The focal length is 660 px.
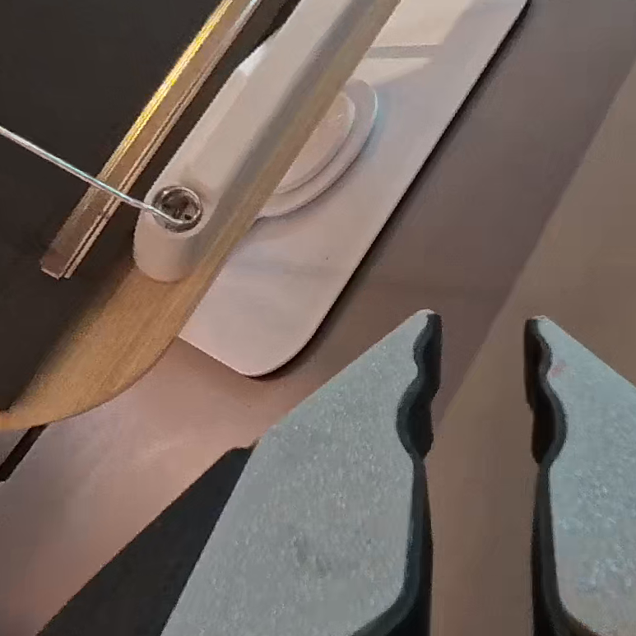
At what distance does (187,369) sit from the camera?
0.34m

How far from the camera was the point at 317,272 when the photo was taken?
29.6cm

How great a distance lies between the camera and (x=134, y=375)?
0.646 ft

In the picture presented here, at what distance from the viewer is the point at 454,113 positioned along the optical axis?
0.29 meters

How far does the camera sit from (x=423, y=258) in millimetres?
258

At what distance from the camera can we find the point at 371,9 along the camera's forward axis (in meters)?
0.21

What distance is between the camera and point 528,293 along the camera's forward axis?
0.21m
